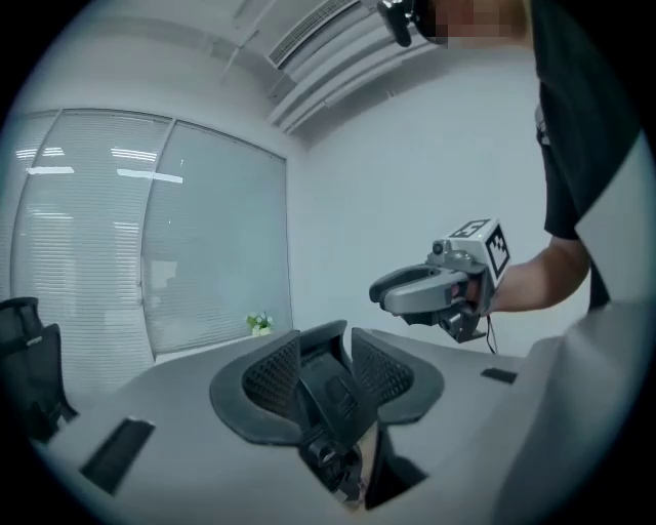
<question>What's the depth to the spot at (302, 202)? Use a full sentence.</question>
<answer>From the viewpoint of this photo, the spot at (302, 202) is 157.1 centimeters away.</answer>
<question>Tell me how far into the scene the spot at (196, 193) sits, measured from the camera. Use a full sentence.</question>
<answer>Along the camera's viewing axis, the spot at (196, 193) is 83.8 centimeters out.</answer>
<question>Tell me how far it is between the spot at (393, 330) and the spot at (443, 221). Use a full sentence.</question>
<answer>The distance of the spot at (393, 330) from the spot at (443, 221) is about 79.4 centimeters.</answer>
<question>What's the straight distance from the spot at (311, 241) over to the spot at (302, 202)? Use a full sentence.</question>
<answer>The direct distance between the spot at (311, 241) and the spot at (302, 202) works out to 44.4 centimeters.</answer>
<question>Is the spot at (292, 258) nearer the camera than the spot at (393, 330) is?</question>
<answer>Nope.</answer>
